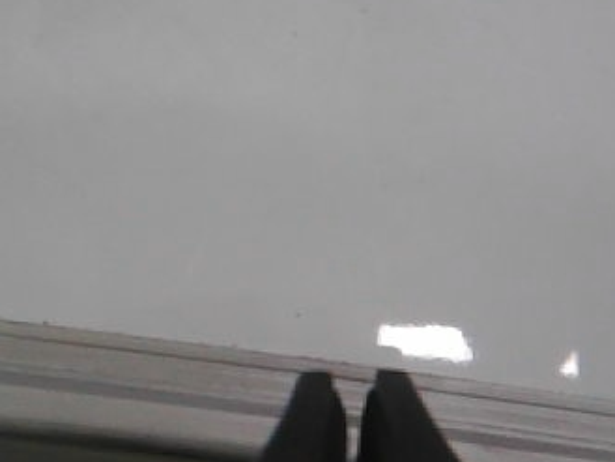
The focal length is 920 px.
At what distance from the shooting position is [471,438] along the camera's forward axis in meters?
0.183

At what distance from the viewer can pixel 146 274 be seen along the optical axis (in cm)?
20.9

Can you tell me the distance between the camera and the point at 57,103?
0.226m

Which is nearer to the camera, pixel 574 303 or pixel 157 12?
pixel 574 303

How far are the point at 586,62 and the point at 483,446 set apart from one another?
3.96 inches

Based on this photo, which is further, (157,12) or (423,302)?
(157,12)

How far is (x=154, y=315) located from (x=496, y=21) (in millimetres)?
110

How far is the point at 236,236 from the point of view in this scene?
0.697 feet

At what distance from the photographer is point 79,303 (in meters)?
0.207

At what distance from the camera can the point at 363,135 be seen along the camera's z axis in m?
0.220

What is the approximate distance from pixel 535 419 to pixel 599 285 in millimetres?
38

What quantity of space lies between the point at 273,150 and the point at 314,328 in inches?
1.75

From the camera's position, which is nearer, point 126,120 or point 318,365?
point 318,365

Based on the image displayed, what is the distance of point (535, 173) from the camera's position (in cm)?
21.7

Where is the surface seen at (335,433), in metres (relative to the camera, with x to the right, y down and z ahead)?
(0.003, 0.021, 0.097)

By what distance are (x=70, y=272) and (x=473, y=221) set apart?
9.2cm

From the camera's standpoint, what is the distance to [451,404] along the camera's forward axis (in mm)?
189

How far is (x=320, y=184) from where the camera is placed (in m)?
0.216

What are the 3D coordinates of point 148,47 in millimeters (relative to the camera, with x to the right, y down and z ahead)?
(-39, -46, 229)

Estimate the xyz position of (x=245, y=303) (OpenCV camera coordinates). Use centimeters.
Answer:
(-1.4, 1.6, 20.6)

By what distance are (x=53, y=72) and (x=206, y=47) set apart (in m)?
0.038
